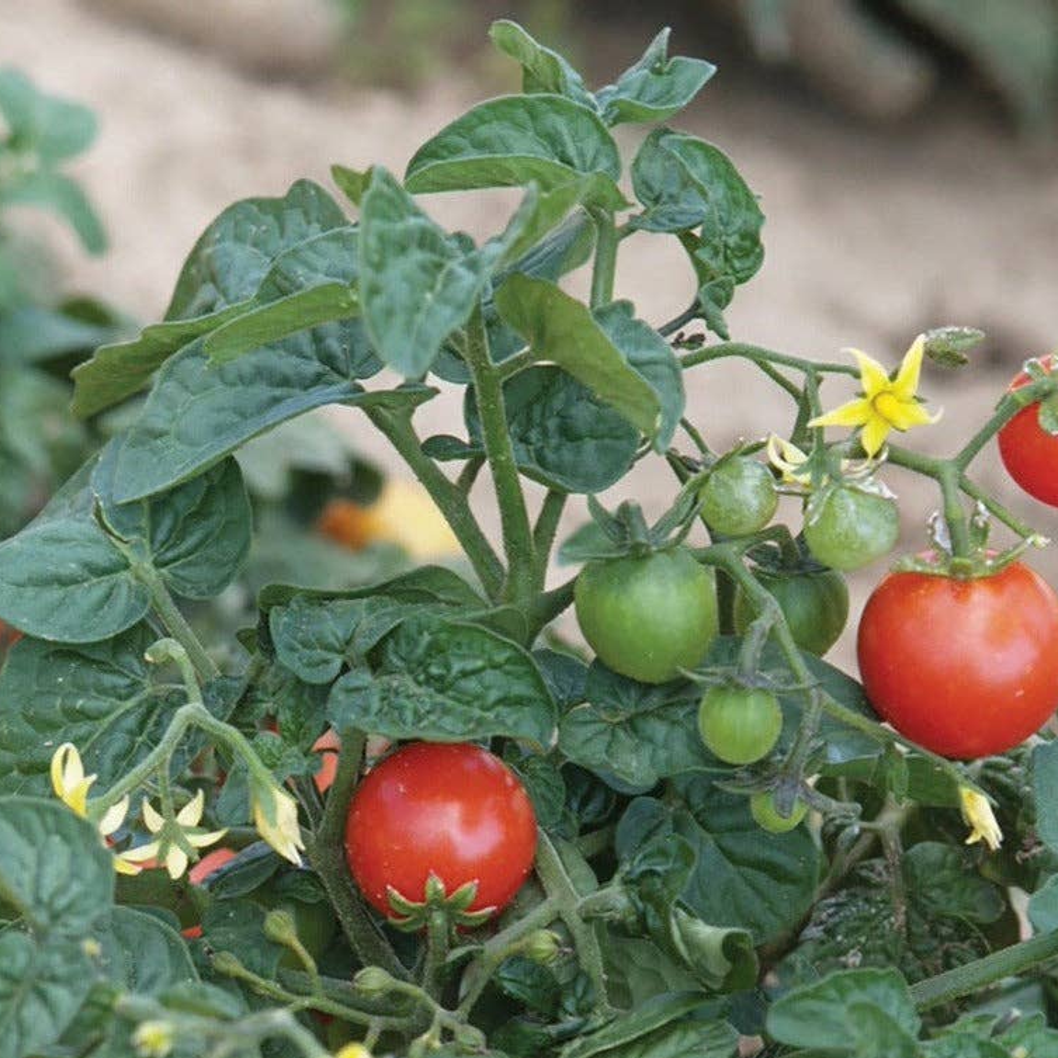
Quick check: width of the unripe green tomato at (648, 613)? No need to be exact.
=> 2 cm
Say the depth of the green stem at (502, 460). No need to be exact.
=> 46 cm
